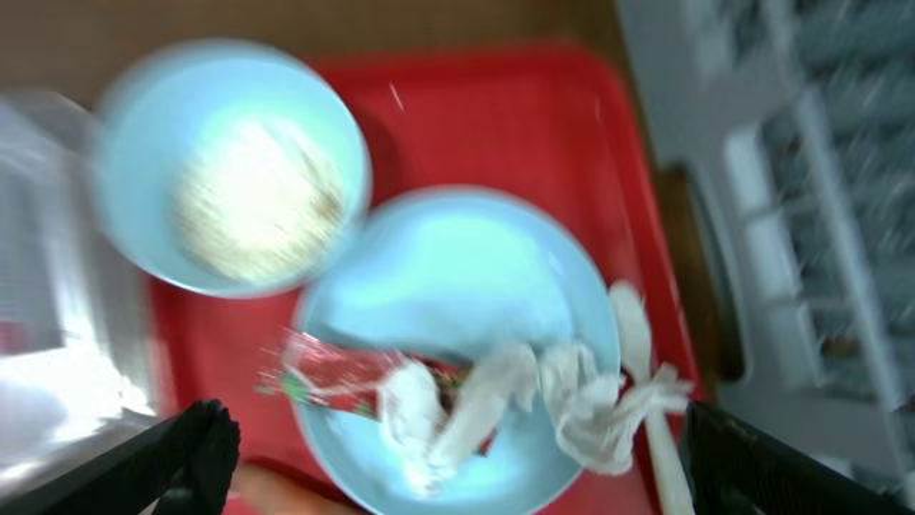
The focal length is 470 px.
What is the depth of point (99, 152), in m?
0.205
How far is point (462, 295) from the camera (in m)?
0.278
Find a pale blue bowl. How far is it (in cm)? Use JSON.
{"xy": [210, 83], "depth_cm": 23.0}
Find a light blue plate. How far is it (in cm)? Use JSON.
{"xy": [462, 276], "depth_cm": 27.9}
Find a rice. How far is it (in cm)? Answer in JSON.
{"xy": [259, 195], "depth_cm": 25.1}
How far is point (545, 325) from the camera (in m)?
0.287
